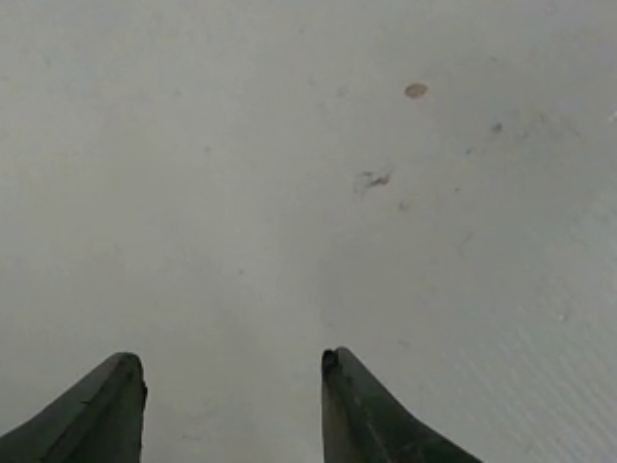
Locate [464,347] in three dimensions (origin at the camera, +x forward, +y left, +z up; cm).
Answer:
(20.8, -3.9, -3.0)

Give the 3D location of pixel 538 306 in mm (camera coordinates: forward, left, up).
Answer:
(205, -57, -19)

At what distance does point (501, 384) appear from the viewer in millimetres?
204

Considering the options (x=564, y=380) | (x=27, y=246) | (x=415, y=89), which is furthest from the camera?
(x=27, y=246)

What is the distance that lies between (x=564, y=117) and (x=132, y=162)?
122 mm

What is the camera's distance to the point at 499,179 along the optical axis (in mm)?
213

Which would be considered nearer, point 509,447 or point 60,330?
point 509,447

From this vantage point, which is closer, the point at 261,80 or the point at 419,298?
the point at 419,298

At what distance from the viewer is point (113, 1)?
9.94 inches

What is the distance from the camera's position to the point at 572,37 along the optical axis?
0.214 meters

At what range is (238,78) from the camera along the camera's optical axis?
0.237m

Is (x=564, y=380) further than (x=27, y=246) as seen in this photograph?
No

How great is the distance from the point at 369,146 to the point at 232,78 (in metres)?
0.046

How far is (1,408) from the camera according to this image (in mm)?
240

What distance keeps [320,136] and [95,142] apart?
0.234ft

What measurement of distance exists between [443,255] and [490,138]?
33 mm

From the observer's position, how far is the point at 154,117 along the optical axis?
0.242 m

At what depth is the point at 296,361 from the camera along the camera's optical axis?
0.219m

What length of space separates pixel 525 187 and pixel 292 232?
0.063 m

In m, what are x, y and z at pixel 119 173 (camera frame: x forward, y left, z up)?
(0.242, 0.057, 0.018)

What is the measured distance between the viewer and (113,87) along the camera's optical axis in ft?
0.813

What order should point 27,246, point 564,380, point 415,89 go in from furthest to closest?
point 27,246
point 415,89
point 564,380

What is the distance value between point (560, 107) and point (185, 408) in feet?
0.422
